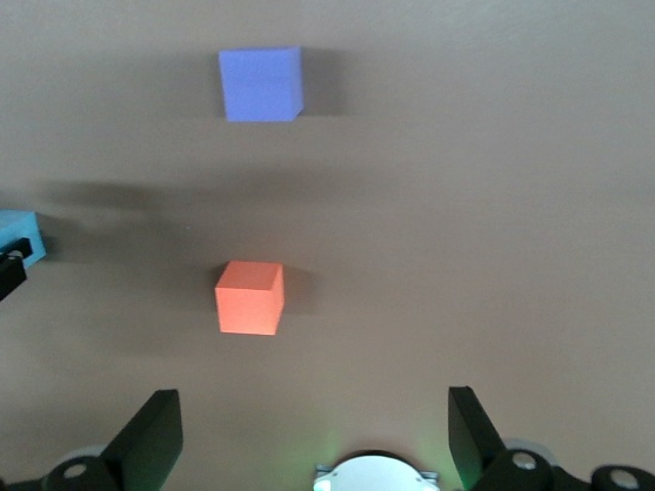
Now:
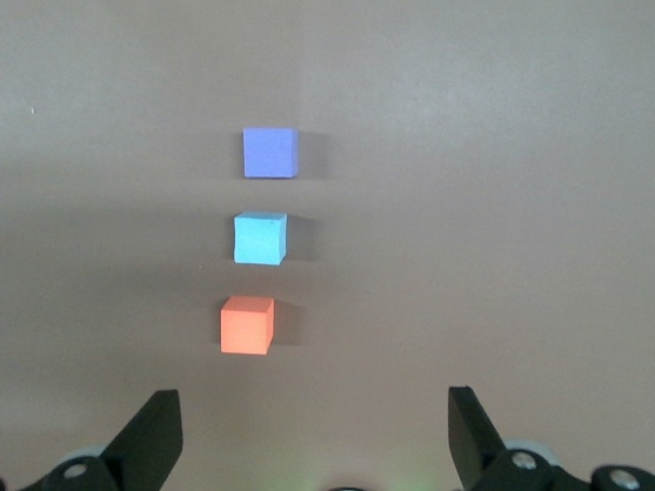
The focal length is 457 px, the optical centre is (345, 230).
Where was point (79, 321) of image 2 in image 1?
[57, 289]
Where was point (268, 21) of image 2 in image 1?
out of view
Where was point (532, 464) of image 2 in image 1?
on the gripper
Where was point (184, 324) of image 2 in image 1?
[177, 292]
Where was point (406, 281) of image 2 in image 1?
[447, 243]
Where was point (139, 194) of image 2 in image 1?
[98, 139]
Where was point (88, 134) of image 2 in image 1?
[16, 59]
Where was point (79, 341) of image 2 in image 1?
[61, 309]
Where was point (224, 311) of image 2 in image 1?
[219, 289]
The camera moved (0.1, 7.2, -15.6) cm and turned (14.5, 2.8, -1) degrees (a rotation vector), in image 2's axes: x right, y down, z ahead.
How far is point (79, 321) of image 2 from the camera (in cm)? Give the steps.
Match in image 1: (57, 289)
Lens distortion: small
Without the rotation = (57, 289) rotated by (-14.5, -2.8, 1) degrees = (1, 412)
Shift in y = 412 − 321 = 91 px
Pixels from centre = 412 − 230 = 182 px
Depth = (focal length × move down − pixels from centre × move ahead) ÷ shift = (457 × 7.2 − 182 × (-15.6)) ÷ 91 = (3290.4 − (-2839.2)) ÷ 91 = 6129.6 ÷ 91 = 67.4 cm
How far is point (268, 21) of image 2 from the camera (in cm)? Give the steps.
Match in image 1: out of view, so can't triangulate
Depth by eye ≈ 58.7 cm
